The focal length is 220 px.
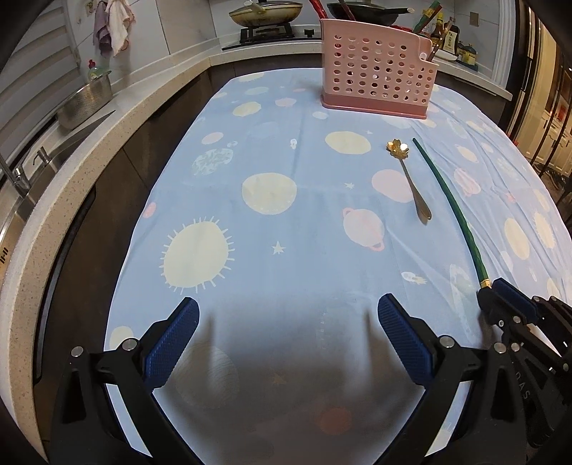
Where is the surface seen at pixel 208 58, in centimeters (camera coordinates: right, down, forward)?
(-26.2, -58.7, 53.7)

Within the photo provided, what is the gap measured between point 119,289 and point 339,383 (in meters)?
0.192

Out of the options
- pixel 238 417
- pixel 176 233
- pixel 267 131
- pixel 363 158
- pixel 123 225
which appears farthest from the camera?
pixel 123 225

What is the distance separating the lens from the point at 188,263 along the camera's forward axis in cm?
16.2

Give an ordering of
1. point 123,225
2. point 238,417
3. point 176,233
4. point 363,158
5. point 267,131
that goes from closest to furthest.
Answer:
point 238,417 → point 176,233 → point 363,158 → point 267,131 → point 123,225

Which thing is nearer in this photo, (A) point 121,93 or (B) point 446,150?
(B) point 446,150

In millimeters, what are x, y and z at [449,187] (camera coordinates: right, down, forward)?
(178, -49, 188)

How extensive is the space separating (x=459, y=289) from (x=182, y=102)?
65.0 centimetres

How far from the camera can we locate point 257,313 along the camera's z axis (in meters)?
0.137

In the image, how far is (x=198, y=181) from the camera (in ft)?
0.708

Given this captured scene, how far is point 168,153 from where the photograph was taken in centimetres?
44.2

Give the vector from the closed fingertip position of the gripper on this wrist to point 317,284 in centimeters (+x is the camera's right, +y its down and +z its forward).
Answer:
(2.1, 0.1, 1.6)

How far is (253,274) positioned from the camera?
0.503 feet

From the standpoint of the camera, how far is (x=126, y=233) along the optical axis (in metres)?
0.319

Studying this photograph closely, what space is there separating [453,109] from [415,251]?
41.8 centimetres

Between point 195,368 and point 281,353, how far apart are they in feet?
0.196

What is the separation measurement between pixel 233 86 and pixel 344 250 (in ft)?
1.452

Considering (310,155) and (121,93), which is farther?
(121,93)

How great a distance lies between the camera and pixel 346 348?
120 mm

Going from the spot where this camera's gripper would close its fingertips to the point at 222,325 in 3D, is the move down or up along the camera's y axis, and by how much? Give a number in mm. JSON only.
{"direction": "down", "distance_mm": 27}

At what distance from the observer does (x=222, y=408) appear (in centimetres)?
10.1

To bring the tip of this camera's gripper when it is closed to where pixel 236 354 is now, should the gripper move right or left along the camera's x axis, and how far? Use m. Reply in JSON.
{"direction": "left", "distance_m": 0.031}

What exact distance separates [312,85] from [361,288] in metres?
0.388

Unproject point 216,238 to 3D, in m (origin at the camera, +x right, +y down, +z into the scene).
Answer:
(-0.057, 0.005, 0.174)

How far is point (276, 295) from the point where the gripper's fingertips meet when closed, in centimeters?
1.7

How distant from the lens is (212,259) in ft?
0.534

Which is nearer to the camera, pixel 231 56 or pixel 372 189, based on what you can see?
pixel 372 189
